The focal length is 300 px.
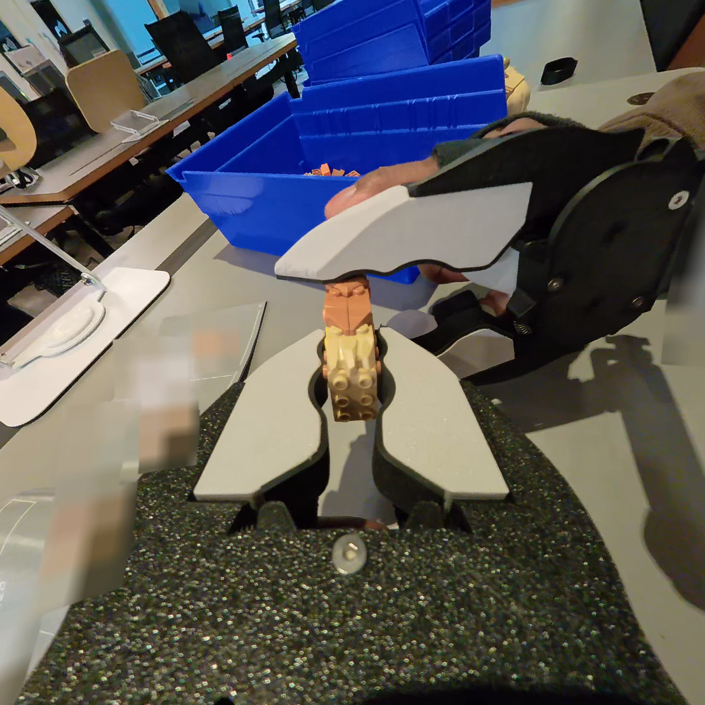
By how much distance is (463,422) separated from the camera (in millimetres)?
79

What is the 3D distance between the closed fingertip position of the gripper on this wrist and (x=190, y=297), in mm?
290

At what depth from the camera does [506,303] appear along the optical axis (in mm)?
145

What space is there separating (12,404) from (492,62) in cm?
58.2

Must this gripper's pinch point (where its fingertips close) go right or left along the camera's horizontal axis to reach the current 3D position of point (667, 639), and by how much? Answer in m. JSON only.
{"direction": "right", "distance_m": 0.127}

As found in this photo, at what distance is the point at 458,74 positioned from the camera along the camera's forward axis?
289 mm

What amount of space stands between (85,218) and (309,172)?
198.4cm

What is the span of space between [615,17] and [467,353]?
119.9 centimetres

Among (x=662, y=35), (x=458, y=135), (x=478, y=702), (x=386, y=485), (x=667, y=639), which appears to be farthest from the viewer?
(x=662, y=35)

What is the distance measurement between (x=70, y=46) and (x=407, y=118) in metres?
2.604

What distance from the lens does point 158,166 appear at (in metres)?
1.633

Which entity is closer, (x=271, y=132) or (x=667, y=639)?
(x=667, y=639)

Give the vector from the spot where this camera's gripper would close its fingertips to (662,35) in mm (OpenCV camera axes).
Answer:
(623, -626, 449)

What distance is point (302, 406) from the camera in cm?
8.5

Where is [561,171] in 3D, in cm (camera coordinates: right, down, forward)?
(6.7, -5.8, 9.4)

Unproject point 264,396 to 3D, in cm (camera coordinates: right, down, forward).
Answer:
(-2.6, 1.3, 8.9)

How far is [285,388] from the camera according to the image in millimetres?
91

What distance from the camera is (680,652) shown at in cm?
11.6

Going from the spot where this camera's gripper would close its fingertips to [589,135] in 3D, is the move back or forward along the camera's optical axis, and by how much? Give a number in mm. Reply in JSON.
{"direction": "back", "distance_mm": 55}

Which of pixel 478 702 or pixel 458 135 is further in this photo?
pixel 458 135

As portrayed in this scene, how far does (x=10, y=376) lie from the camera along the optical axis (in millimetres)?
341

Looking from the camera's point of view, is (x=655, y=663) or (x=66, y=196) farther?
(x=66, y=196)

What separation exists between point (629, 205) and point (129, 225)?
239.2 cm

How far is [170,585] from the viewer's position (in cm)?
4.6

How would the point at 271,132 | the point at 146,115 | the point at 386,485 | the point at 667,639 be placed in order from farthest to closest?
1. the point at 146,115
2. the point at 271,132
3. the point at 667,639
4. the point at 386,485

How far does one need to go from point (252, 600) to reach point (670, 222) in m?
0.163

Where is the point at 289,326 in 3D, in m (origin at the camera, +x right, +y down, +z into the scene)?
(-0.060, -0.024, 0.282)
